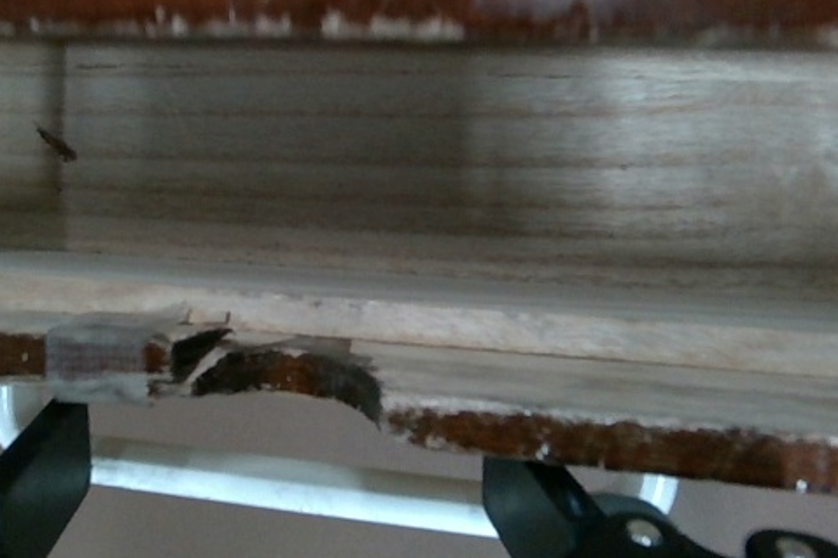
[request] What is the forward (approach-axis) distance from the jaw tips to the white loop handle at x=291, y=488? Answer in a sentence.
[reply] The remaining forward travel before the fingers are even with the white loop handle at x=291, y=488 is 1.3 centimeters.
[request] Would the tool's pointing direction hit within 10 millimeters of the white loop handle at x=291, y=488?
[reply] no
